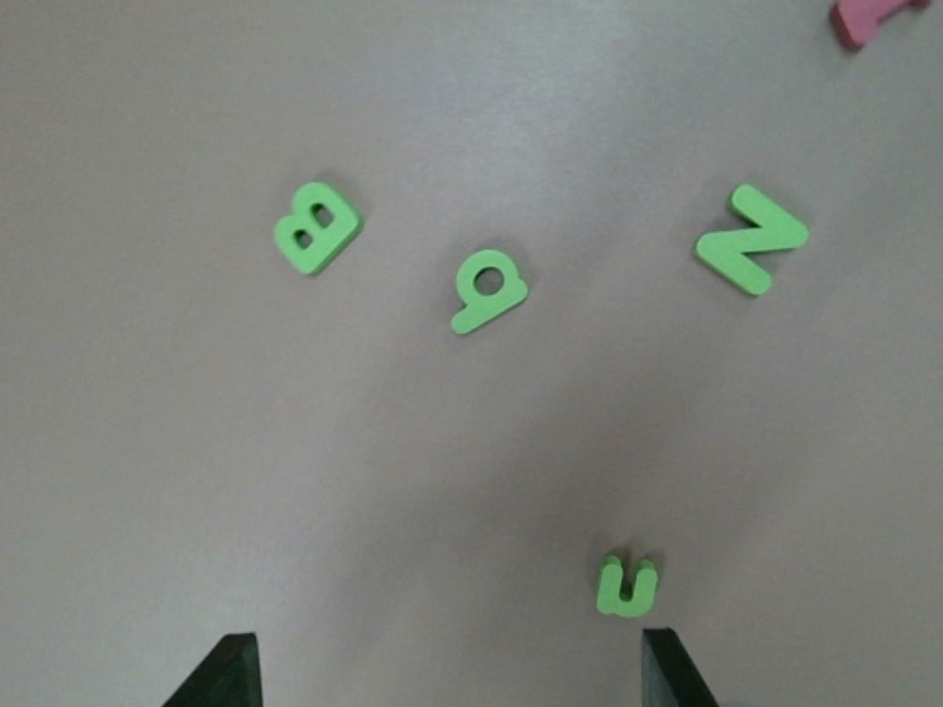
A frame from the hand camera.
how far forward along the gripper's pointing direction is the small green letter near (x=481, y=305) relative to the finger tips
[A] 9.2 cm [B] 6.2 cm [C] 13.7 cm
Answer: A
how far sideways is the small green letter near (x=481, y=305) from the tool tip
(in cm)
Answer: right 0.7 cm
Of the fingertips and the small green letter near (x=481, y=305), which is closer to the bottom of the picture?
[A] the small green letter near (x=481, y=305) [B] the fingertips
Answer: B
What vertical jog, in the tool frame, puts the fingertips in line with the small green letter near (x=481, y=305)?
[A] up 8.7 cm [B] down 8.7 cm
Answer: A
